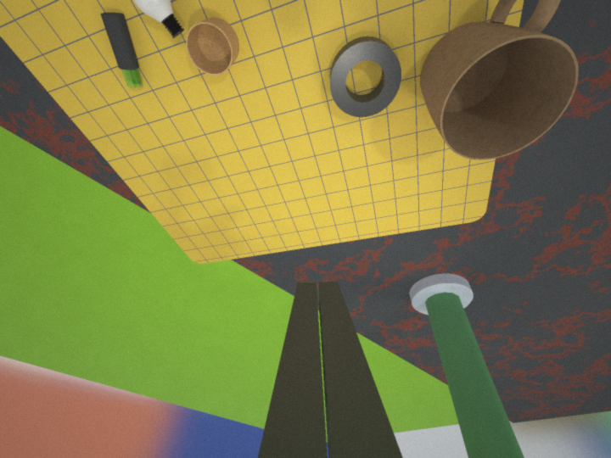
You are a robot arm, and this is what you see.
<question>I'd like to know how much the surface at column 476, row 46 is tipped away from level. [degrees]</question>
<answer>89</answer>
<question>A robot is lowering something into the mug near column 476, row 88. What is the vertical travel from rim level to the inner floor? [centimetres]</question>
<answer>7.6</answer>
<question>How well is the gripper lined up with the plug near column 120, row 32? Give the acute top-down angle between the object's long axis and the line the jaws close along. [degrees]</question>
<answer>84</answer>
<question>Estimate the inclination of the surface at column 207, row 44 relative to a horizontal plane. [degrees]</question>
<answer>0</answer>
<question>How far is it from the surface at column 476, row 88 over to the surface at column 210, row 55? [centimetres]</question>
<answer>23.0</answer>
